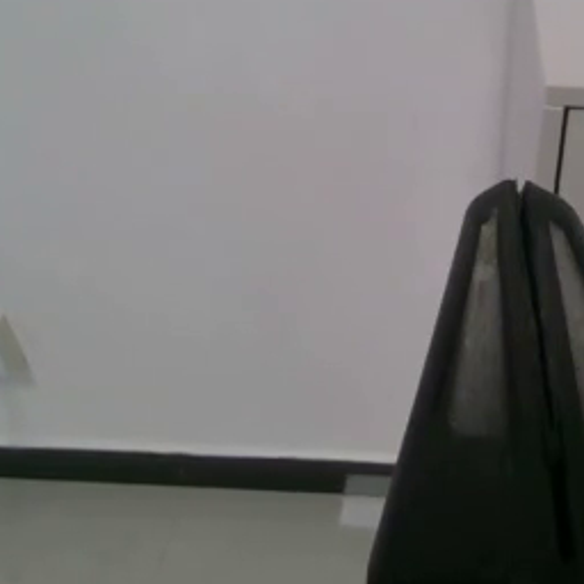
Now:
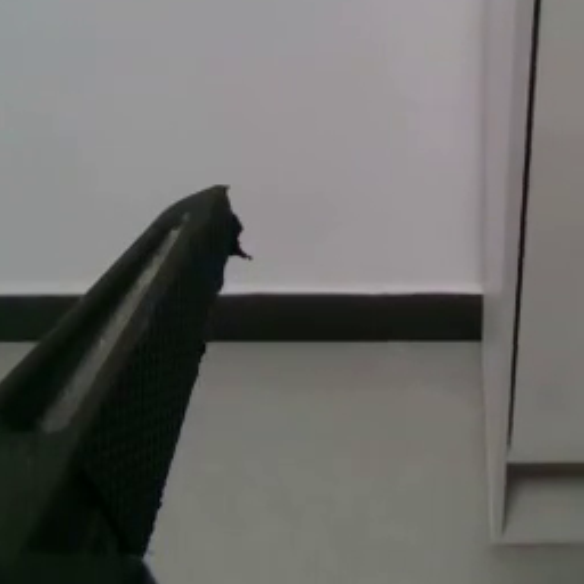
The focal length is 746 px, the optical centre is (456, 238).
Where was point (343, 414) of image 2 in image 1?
[353, 566]
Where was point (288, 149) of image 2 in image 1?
[318, 362]
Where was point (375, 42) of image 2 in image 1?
[398, 296]
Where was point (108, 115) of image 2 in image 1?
[166, 332]
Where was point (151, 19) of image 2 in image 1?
[208, 271]
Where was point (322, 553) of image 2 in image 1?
out of view
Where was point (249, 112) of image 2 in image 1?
[287, 337]
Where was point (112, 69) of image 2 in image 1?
[172, 302]
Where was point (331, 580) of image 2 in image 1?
out of view
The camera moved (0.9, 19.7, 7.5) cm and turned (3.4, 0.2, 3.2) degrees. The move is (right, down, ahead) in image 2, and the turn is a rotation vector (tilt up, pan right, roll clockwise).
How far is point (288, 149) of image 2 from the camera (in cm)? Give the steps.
Same point in image 1: (318, 362)
Lens distortion: small
Corrected for the turn = (318, 362) rotated by (-3.4, -0.2, -3.2) degrees = (322, 416)
Shift in y = 416 - 149 = 267 px
Pixels from centre = 416 - 238 = 178 px
Depth = (focal length × move down - pixels from centre × move ahead) / shift = (746 × 19.7 - 178 × 7.5) / 267 = (14696.2 - 1335) / 267 = 13361.2 / 267 = 50.0 cm
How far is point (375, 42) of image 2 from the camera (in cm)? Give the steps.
Same point in image 1: (398, 296)
Lens distortion: small
Corrected for the turn = (398, 296) rotated by (-3.4, -0.2, -3.2) degrees = (400, 344)
Shift in y = 344 - 42 = 302 px
Pixels from centre = 344 - 238 = 106 px
Depth = (focal length × move down - pixels from centre × move ahead) / shift = (746 × 19.7 - 106 × 7.5) / 302 = (14696.2 - 795) / 302 = 13901.2 / 302 = 46.0 cm
